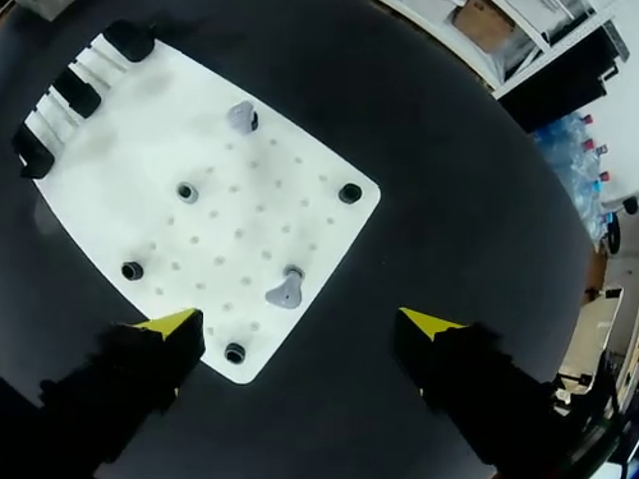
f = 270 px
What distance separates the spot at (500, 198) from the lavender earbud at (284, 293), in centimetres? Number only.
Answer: 21.5
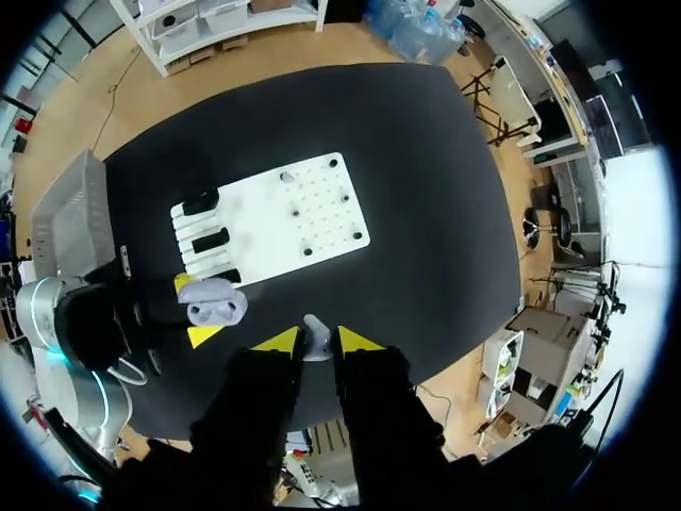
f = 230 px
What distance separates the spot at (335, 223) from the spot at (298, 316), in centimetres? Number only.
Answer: 15.9
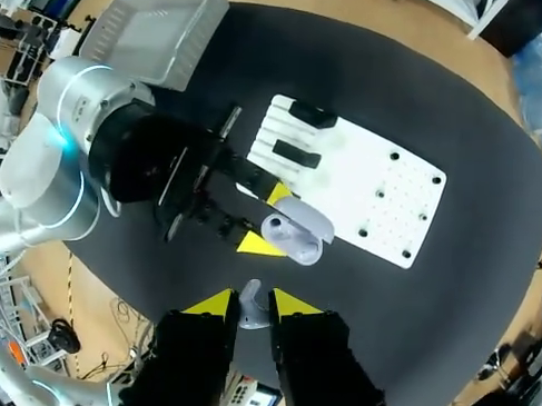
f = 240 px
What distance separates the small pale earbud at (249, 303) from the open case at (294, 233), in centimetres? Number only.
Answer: 7.7
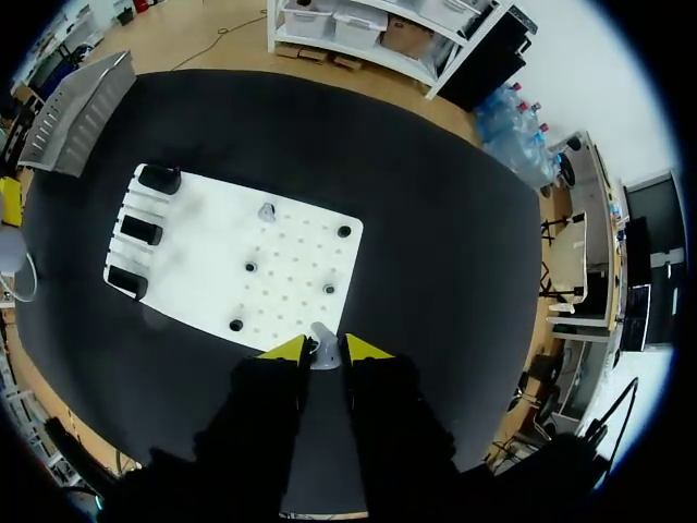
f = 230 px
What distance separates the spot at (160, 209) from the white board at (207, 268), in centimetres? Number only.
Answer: 9.4
